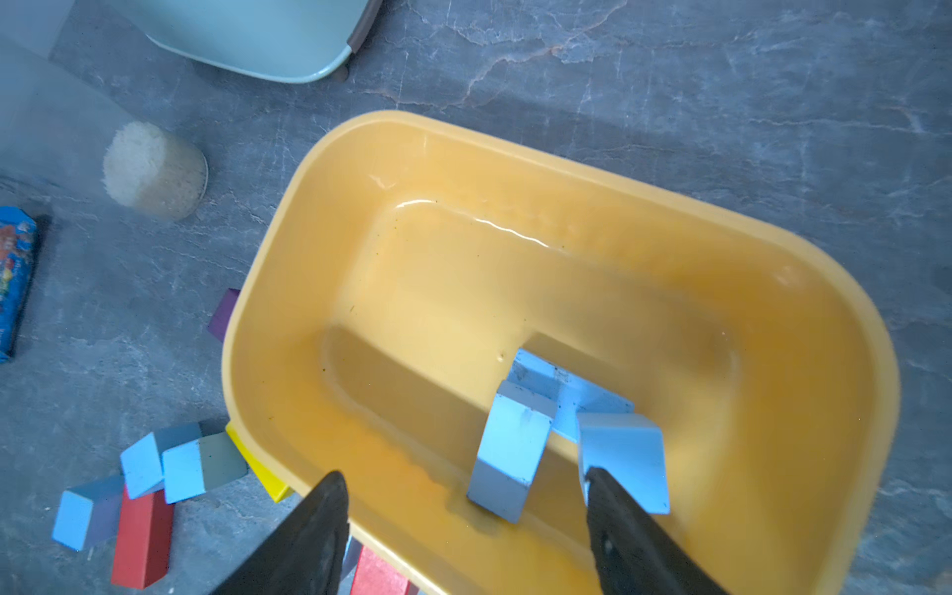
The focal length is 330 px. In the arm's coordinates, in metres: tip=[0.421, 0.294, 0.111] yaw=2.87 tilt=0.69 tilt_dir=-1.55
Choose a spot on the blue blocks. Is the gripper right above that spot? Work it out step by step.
Blue blocks: at (507, 453)
Where the gripper would land: (499, 437)
Offset right in the image ≈ 0.003 m
Offset up in the image ≈ -0.006 m
Image right, in the arm's axes = (cos(yaw), sin(yaw)) = (cos(2.87), sin(2.87)) = (-0.963, 0.268)
Image up, in the arm's axes = (-sin(yaw), cos(yaw)) = (-0.268, -0.963)
Move = offset right × image right + offset up × image up = 0.003 × (-0.963, 0.268) + (-0.006) × (-0.268, -0.963) = (-0.001, 0.007) m
Goal = tip + move = (0.421, 0.294) + (-0.001, 0.007) = (0.420, 0.301) m
Distance to move = √((-0.001)² + 0.007²) = 0.007 m
Lined up (within 0.02 m)? 0.007 < 0.02, so yes
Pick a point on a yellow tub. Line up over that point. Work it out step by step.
Yellow tub: at (412, 134)
Where the gripper would land: (499, 437)
Offset right in the image ≈ -0.036 m
Offset up in the image ≈ 0.132 m
Image right, in the arm's axes = (cos(yaw), sin(yaw)) = (cos(2.87), sin(2.87)) = (-0.963, 0.268)
Image up, in the arm's axes = (-sin(yaw), cos(yaw)) = (-0.268, -0.963)
Move = offset right × image right + offset up × image up = -0.036 × (-0.963, 0.268) + 0.132 × (-0.268, -0.963) = (-0.001, -0.137) m
Goal = tip + move = (0.421, 0.294) + (-0.001, -0.137) = (0.420, 0.157) m
Distance to move = √((-0.001)² + (-0.137)²) = 0.137 m
Already lined up (within 0.02 m)? 0.137 ≥ 0.02, so no
